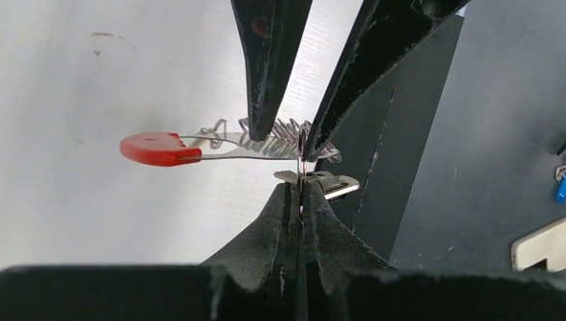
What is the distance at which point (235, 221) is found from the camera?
1.435 ft

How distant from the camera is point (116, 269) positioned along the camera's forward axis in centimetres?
3.5

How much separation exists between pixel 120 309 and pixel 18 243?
41.1 centimetres

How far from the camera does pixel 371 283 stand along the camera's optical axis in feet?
0.108

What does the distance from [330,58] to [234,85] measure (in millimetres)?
106

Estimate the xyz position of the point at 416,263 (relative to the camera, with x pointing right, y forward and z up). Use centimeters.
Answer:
(17.3, 53.1, -13.3)

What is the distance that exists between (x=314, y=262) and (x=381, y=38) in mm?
50

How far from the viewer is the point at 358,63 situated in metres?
0.099

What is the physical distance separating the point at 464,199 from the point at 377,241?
13.7 centimetres

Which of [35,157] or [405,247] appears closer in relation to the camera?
[35,157]

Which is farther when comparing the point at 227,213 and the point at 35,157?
the point at 227,213

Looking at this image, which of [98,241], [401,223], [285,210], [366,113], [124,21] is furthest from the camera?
[401,223]

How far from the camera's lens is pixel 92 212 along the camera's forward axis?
0.390m

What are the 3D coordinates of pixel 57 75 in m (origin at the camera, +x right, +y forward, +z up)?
(-0.190, 0.357, 0.072)

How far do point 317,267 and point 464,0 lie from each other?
0.187 ft

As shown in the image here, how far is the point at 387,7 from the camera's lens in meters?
0.083

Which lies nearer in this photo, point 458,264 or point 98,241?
point 98,241

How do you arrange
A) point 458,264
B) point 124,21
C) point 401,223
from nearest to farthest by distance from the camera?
1. point 124,21
2. point 401,223
3. point 458,264

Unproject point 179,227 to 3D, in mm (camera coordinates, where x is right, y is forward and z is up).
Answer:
(-101, 419, -66)

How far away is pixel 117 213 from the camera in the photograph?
1.303 ft

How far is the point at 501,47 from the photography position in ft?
1.659

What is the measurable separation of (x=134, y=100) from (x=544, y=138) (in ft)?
1.761

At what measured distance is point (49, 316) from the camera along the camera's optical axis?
33 mm
